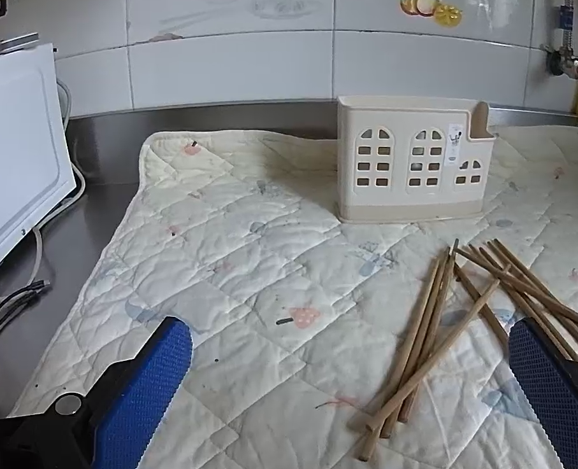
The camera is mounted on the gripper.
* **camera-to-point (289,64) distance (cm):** 56
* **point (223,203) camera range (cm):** 53
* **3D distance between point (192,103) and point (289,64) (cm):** 17
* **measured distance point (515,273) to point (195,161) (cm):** 47
